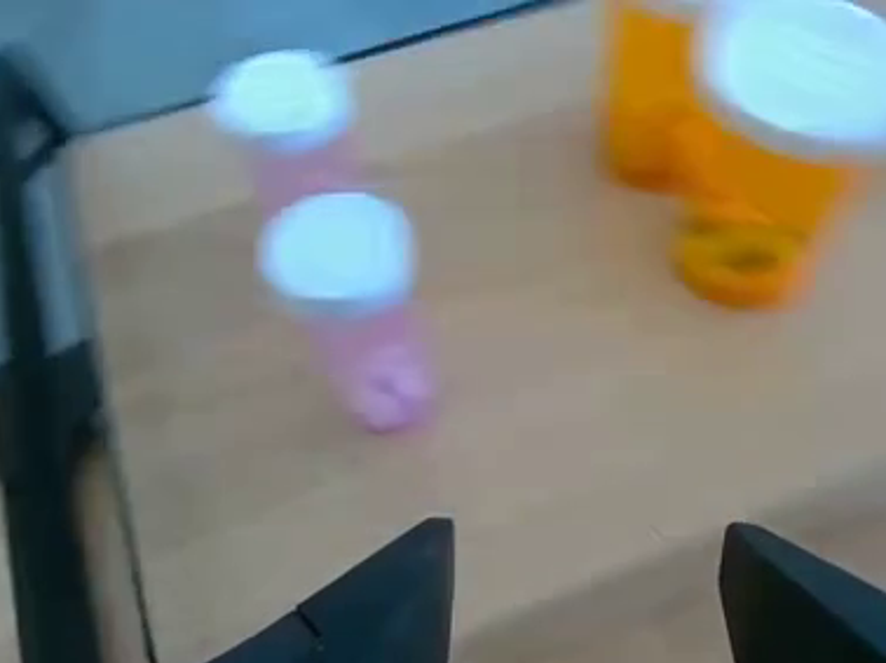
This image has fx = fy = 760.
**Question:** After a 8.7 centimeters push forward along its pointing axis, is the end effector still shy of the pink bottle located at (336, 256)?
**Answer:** No

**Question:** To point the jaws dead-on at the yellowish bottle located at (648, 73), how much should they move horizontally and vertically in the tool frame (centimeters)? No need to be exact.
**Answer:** right: 3 and up: 8

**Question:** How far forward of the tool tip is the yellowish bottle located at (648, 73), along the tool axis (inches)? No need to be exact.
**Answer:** 6

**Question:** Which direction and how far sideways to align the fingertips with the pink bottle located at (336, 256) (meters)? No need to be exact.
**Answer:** left: 0.05

